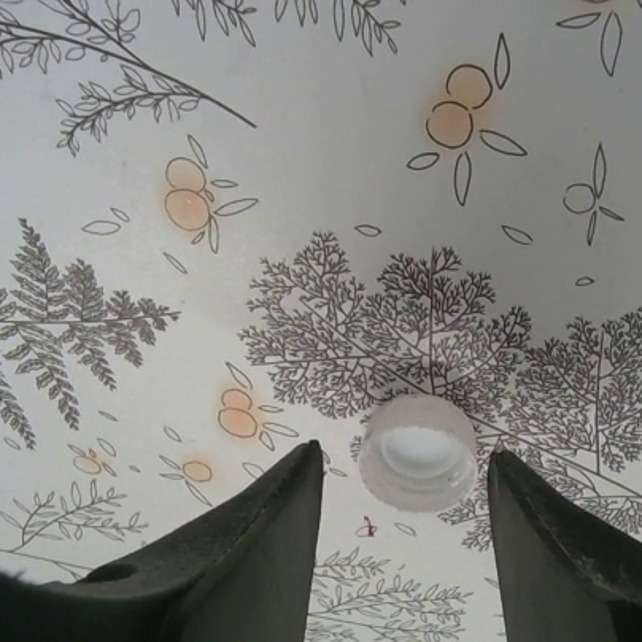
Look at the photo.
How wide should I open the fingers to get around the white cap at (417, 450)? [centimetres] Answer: 3.0 centimetres
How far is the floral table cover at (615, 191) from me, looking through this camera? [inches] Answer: 5.2 inches
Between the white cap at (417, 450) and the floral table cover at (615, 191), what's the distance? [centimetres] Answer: 7.9 centimetres
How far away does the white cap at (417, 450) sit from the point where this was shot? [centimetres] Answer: 16.5 centimetres
